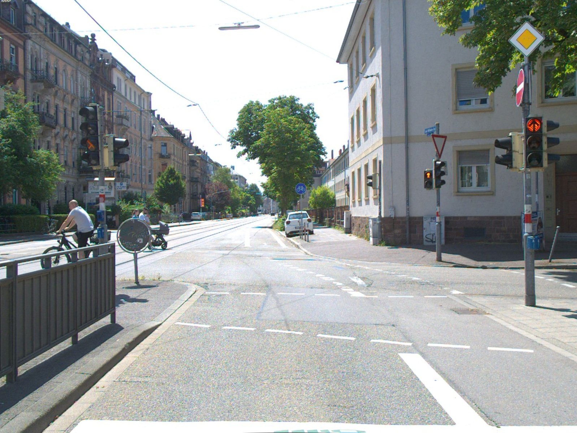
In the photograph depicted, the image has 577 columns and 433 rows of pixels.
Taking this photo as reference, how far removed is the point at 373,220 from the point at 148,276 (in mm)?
12352

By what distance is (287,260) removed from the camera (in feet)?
62.3

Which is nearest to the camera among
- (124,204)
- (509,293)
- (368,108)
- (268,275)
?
(509,293)

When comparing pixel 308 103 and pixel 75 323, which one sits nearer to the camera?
pixel 75 323

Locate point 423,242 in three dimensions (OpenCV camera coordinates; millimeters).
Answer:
(5249, 950, 22590)

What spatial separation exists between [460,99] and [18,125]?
27638 millimetres

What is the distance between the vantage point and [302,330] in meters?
7.79

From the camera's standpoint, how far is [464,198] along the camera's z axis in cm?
2230

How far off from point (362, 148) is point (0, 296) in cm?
2558

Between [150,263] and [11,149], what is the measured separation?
22962 mm

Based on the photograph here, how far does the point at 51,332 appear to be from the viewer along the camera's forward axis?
5537 millimetres

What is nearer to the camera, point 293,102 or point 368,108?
point 368,108

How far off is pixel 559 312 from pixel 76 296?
708 centimetres

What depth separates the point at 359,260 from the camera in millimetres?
19528

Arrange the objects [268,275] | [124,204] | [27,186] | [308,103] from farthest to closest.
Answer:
[124,204] → [308,103] → [27,186] → [268,275]

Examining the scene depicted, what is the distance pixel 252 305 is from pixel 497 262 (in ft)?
32.5

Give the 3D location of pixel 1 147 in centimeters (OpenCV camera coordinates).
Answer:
(-1712, -393, 3473)

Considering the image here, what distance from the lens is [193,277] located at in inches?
528

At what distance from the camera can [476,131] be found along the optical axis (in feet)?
72.5

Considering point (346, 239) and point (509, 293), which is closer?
point (509, 293)

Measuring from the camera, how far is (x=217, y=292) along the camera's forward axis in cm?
1113

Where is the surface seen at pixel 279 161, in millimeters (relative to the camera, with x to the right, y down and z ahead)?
(-793, -4671, 52262)

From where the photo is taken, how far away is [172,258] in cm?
1879
